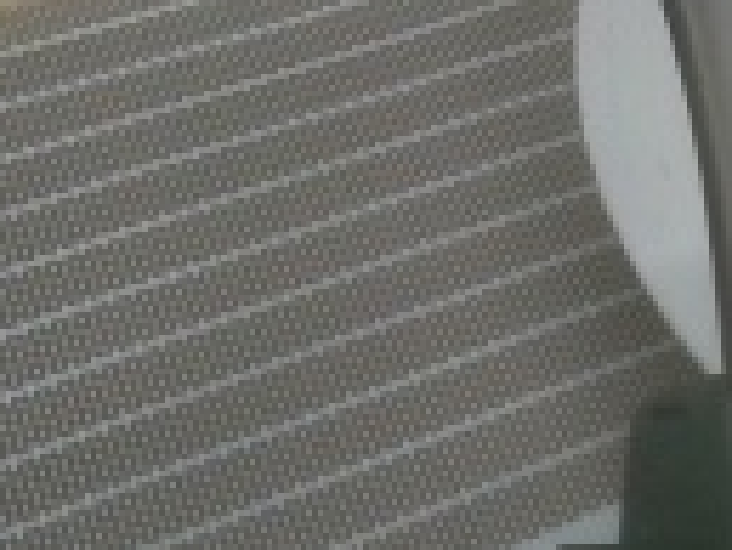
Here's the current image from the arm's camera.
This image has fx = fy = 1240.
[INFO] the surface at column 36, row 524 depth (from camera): 0.226 m
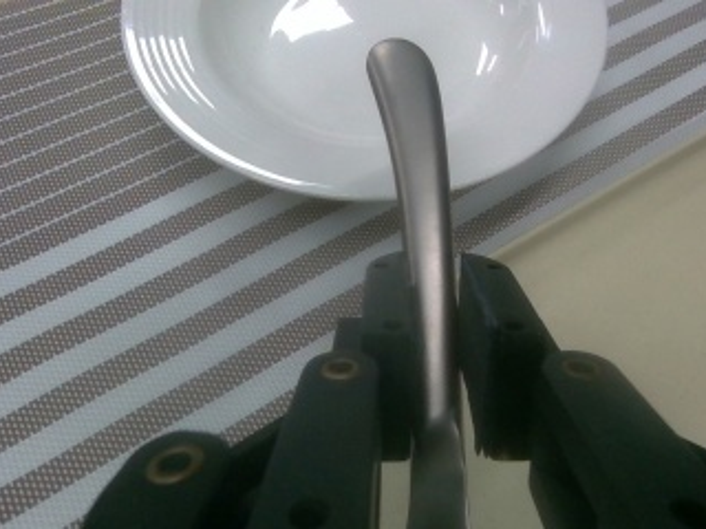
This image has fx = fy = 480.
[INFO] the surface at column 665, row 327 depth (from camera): 0.181 m
